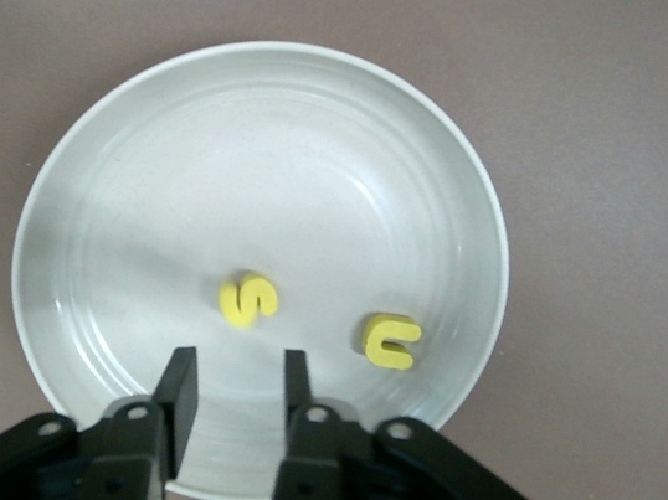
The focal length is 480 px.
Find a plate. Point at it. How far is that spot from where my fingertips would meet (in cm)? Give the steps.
Where the fingertips would meet: at (242, 379), depth ≈ 16.4 cm
Plate: at (288, 161), depth ≈ 20.1 cm
Ahead = object depth - fingertip depth = 20.1 - 16.4 = 3.7 cm
Right of the fingertips ≈ 1.7 cm
Down from the fingertips ≈ -7.7 cm
Total distance = sqrt(ahead^2 + right^2 + down^2) = sqrt(3.7^2 + 1.7^2 + (-7.7)^2) = 8.7 cm
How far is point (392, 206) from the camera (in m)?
0.208
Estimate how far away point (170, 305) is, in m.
0.213
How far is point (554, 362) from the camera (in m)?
0.239
